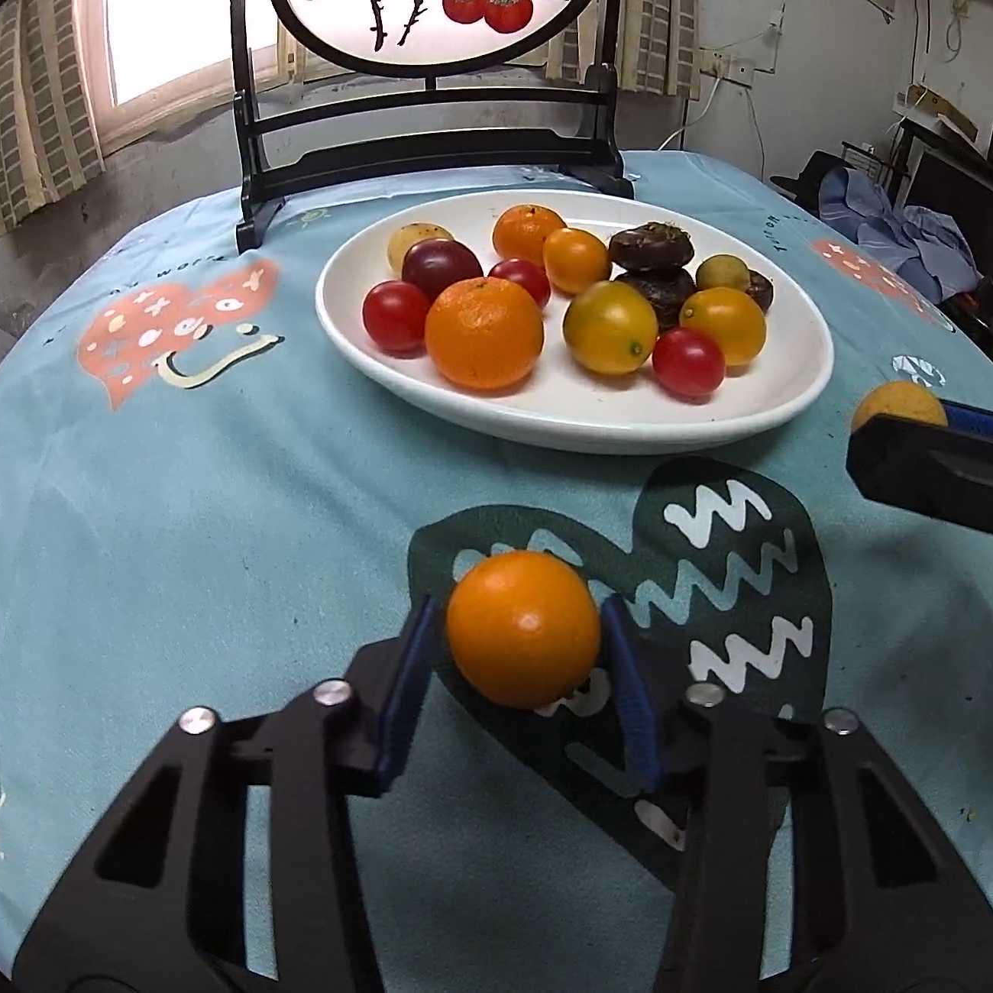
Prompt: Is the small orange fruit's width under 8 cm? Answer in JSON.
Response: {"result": true}

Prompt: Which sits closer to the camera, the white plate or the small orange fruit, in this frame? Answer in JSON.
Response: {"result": "small orange fruit"}

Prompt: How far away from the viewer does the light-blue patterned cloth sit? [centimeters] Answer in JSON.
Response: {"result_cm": 13.7}

